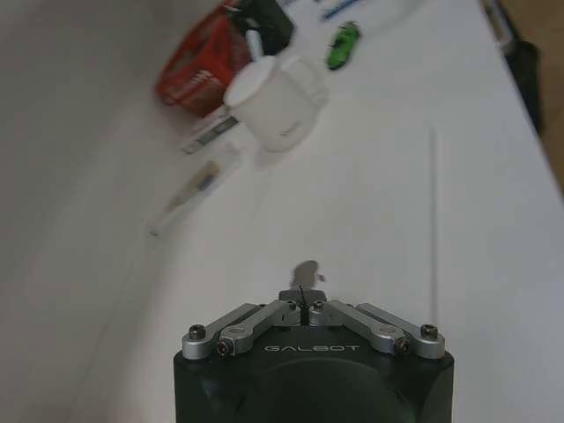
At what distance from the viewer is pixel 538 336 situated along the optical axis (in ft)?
0.67

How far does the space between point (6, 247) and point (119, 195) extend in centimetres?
18.8

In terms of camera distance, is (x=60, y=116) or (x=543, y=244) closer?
(x=543, y=244)

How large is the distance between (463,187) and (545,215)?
6.5cm

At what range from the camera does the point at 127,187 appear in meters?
0.62

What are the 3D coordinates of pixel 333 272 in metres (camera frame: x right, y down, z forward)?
(0.046, 0.053, 0.321)

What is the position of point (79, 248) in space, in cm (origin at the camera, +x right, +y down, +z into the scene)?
(-30.9, 5.0, 52.2)

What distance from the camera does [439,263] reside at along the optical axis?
26.7 cm

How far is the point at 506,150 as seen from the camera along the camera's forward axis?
286mm

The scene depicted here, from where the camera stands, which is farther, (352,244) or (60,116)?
(60,116)

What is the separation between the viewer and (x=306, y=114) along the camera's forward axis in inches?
18.56

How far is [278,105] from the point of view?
0.45 meters

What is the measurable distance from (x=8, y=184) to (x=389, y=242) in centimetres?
49.8

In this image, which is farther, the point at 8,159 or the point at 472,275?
the point at 8,159

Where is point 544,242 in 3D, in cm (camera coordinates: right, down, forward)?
(17.5, 1.8, 23.2)

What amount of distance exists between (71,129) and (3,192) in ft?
0.51

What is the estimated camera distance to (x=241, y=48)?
0.74 metres

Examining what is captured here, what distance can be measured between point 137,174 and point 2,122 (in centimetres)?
21.1

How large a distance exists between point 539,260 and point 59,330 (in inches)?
21.65

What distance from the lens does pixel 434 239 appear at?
0.28 metres

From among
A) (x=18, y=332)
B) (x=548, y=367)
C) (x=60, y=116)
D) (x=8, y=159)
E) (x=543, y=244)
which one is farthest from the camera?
(x=60, y=116)

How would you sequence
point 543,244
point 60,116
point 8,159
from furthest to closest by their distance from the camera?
point 60,116, point 8,159, point 543,244

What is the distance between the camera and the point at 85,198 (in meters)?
0.55
